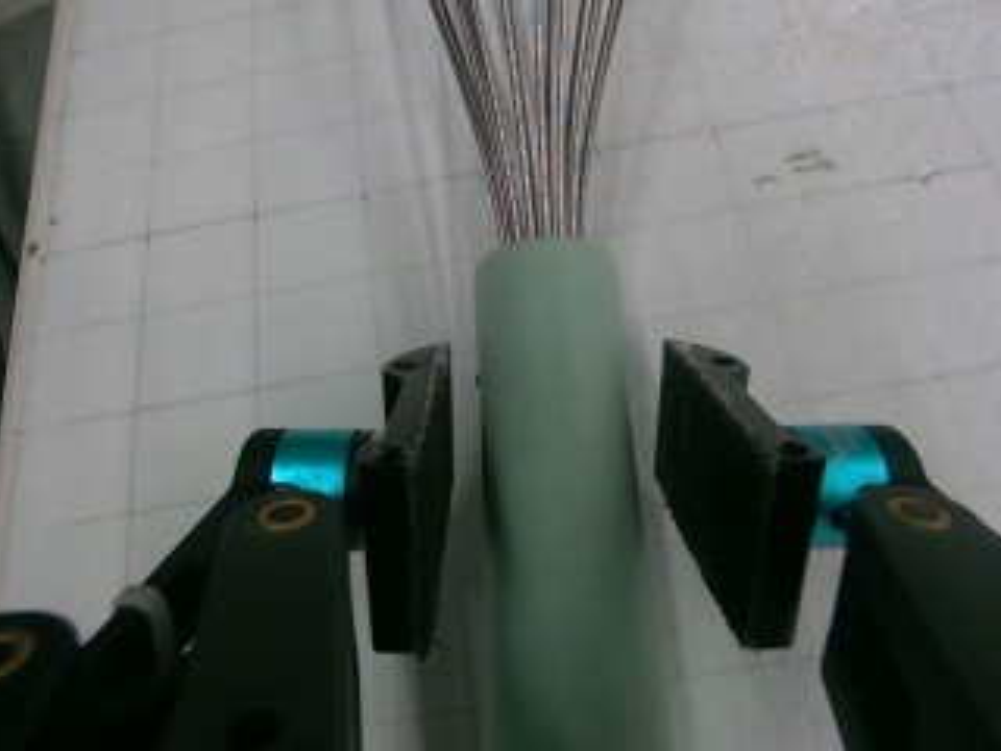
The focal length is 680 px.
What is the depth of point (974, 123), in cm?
13.1
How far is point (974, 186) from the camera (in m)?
0.126
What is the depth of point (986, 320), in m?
0.116
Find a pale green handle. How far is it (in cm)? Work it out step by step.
Position in the image: (574, 661)
Edges: (485, 499), (635, 494)
Apparent span = √((635 - 485)² + (499 - 494)²) = 150 px
True span ≈ 1.8 cm
Depth = focal length · true span / apparent span = 680 · 1.8 / 150 = 8.2 cm
